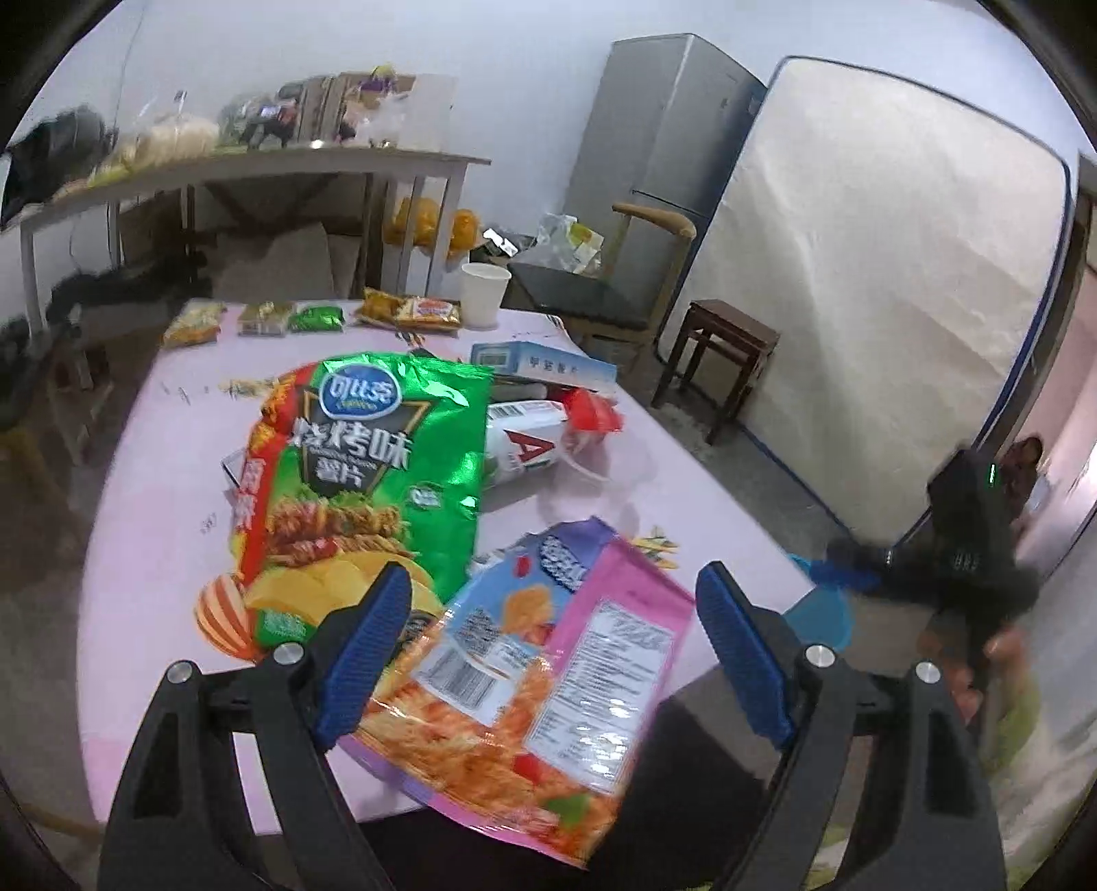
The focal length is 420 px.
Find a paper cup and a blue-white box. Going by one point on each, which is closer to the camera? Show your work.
Paper cup: at (485, 293), depth ≈ 56.1 cm
Blue-white box: at (549, 364), depth ≈ 35.4 cm
Comparison: 35.4 < 56.1
Answer: blue-white box
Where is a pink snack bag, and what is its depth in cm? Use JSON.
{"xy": [542, 679], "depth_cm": 21.0}
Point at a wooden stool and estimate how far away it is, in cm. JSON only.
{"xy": [737, 325], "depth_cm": 125.6}
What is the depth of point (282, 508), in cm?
20.3
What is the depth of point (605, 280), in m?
1.314
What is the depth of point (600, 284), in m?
1.257
